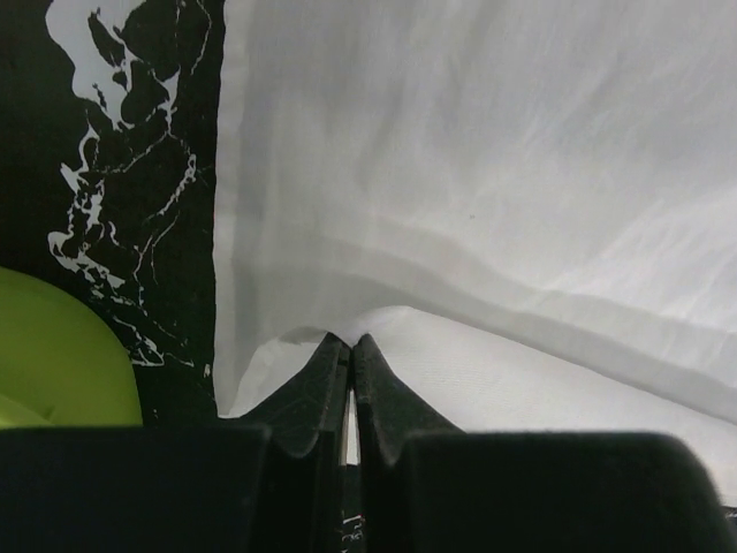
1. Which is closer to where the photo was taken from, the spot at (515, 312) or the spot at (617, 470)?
spot at (617, 470)
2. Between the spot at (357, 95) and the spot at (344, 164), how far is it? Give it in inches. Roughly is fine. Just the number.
1
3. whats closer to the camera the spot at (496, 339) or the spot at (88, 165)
spot at (88, 165)
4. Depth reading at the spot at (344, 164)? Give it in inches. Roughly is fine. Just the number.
7
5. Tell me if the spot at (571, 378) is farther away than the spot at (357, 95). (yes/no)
yes
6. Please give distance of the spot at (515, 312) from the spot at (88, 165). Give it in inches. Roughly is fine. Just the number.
7
